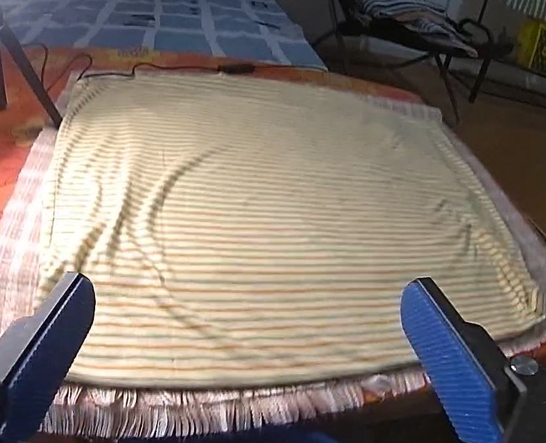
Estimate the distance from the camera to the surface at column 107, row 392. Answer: About 0.248 m.
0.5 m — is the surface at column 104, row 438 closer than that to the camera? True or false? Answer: True.
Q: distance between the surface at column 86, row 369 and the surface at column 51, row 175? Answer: About 0.224 m.
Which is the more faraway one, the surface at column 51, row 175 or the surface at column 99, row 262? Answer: The surface at column 51, row 175.
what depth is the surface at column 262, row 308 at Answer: About 0.330 m.
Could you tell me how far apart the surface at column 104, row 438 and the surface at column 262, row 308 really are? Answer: About 0.164 m.
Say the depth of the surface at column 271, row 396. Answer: About 0.277 m.
